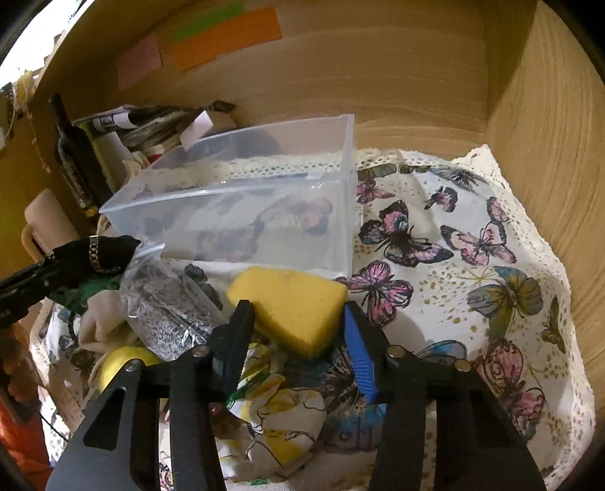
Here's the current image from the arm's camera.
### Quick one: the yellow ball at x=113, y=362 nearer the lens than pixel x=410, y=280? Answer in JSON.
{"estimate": true}

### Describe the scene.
A black gripper is at a yellow sponge-like block above a cluttered surface covered with a butterfly-print cloth. A clear plastic container stands behind it, with a dark bottle and a pile of assorted items to the left. Wooden panels with colored paper notes form the background.

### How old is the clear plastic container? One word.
Unknown

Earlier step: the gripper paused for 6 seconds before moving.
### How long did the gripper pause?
The gripper paused for 6 seconds.

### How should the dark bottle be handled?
Grip it firmly around the body and keep it upright, since it may be breakable.

